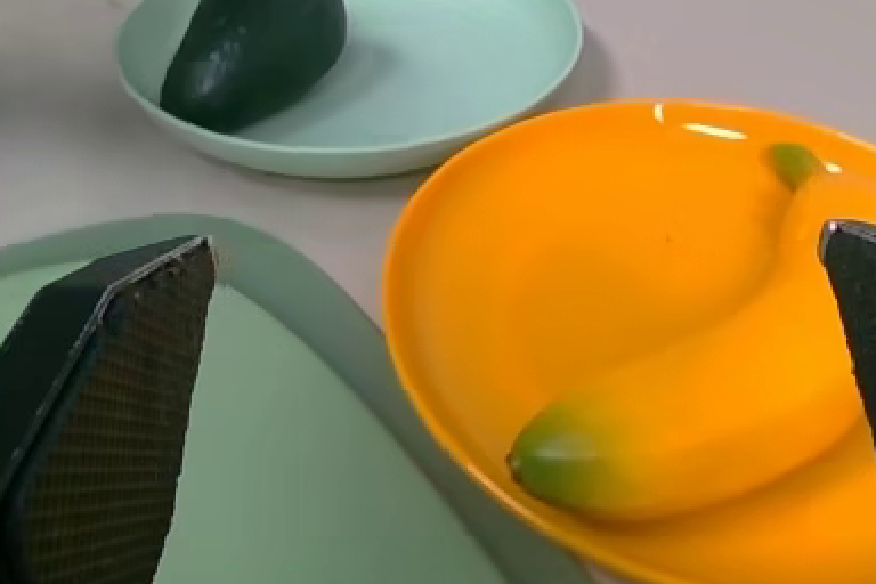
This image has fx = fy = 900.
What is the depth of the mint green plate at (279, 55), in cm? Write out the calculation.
True size ≈ 18.4 cm
Endpoints: (117, 55), (578, 55)
Apparent size = 578 - 117 = 461 px
Depth = focal length * true size / apparent size = 900 * 18.4 / 461 = 35.9 cm
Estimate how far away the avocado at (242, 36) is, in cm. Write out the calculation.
True size ≈ 5.6 cm
Endpoints: (194, 13), (323, 77)
Apparent size = sqrt((323 - 194)^2 + (77 - 13)^2) = 144 px
Depth = focal length * true size / apparent size = 900 * 5.6 / 144 = 35.0 cm
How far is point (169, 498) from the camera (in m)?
0.085
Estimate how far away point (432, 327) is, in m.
0.249
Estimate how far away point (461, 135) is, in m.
0.310
